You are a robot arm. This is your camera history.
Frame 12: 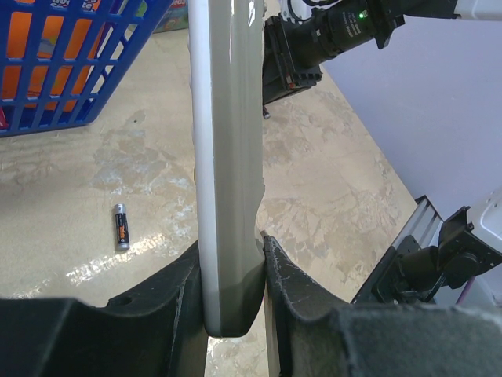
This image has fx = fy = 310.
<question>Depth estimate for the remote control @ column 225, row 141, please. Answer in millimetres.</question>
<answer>88</answer>
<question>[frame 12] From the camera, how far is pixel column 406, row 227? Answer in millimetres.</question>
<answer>611</answer>
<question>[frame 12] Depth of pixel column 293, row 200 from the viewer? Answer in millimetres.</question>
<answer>440</answer>
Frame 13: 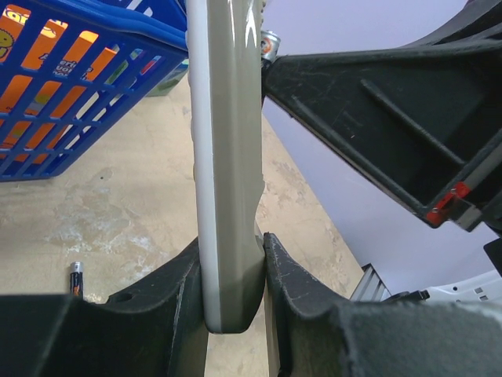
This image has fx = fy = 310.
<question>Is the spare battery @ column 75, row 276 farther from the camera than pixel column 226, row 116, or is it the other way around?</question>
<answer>spare battery @ column 75, row 276</answer>
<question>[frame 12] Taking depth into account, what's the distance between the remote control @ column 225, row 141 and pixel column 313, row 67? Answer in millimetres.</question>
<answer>379</answer>
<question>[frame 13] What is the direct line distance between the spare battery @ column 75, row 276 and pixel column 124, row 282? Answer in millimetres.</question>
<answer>47</answer>
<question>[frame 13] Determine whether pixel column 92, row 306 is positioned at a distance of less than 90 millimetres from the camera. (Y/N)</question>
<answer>Y</answer>
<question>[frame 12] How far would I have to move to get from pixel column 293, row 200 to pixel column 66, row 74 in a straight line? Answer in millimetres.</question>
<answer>307</answer>
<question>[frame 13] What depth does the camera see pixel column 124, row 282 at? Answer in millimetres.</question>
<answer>292</answer>
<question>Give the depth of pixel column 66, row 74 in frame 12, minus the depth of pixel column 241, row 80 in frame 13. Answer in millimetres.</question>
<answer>131</answer>
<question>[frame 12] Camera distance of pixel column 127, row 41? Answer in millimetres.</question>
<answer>223</answer>
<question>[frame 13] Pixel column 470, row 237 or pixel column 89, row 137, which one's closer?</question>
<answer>pixel column 89, row 137</answer>
